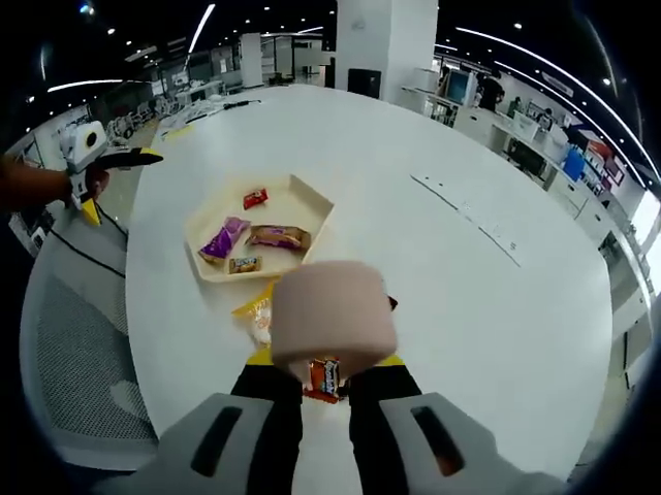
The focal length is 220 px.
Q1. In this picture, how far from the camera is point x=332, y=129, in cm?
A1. 59.4

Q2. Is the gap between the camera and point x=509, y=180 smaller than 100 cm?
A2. Yes

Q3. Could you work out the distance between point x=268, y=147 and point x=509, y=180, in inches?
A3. 28.8

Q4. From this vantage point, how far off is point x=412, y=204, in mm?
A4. 361

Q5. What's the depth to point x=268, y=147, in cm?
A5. 49.9

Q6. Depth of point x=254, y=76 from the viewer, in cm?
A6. 449.2

